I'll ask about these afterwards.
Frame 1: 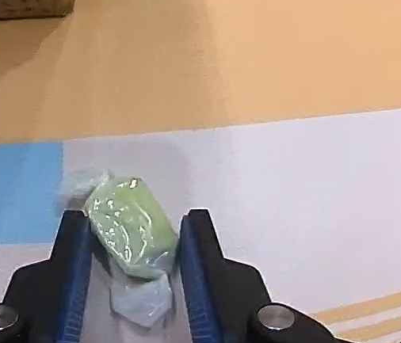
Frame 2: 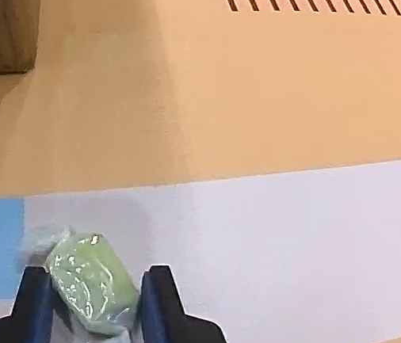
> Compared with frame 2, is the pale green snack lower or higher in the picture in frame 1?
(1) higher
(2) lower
1
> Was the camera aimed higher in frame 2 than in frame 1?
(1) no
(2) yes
2
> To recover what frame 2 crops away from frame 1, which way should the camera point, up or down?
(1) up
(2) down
2
